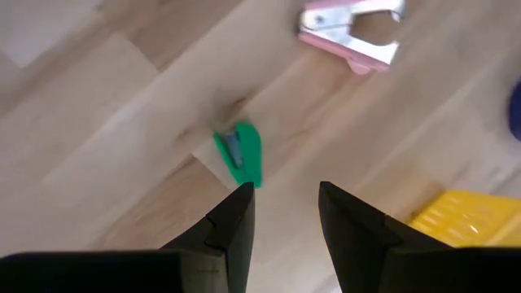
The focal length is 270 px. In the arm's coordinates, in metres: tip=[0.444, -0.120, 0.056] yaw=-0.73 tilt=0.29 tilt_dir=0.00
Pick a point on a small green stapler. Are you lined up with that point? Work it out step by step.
Small green stapler: pixel (240, 153)
Going straight down, the gripper lands at: (261, 161)
Error right in the picture ≈ -0.014 m
Error up in the picture ≈ 0.008 m
Picture right, in the arm's axes = (cos(yaw), sin(yaw)) = (cos(-0.73), sin(-0.73)) = (0.745, -0.667)
Picture up, in the arm's axes = (-sin(yaw), cos(yaw)) = (0.667, 0.745)
Move = error right × picture right + error up × picture up = -0.014 × (0.745, -0.667) + 0.008 × (0.667, 0.745) = (-0.005, 0.015) m
New position = tip + move = (0.444, -0.120) + (-0.005, 0.015) = (0.439, -0.105) m
Distance to move = √((-0.005)² + 0.015²) = 0.016 m
Lined up (within 0.02 m)? 0.016 < 0.02, so yes
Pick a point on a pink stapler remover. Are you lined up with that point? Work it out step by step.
Pink stapler remover: pixel (350, 32)
Going straight down, the gripper lands at: (261, 161)
Error right in the picture ≈ 0.048 m
Error up in the picture ≈ 0.075 m
Picture right, in the arm's axes = (cos(yaw), sin(yaw)) = (cos(-0.73), sin(-0.73)) = (0.745, -0.667)
Picture up, in the arm's axes = (-sin(yaw), cos(yaw)) = (0.667, 0.745)
Move = error right × picture right + error up × picture up = 0.048 × (0.745, -0.667) + 0.075 × (0.667, 0.745) = (0.086, 0.024) m
New position = tip + move = (0.444, -0.120) + (0.086, 0.024) = (0.530, -0.096) m
Distance to move = √(0.086² + 0.024²) = 0.089 m
Lined up (within 0.02 m)? 0.089 ≥ 0.02, so no
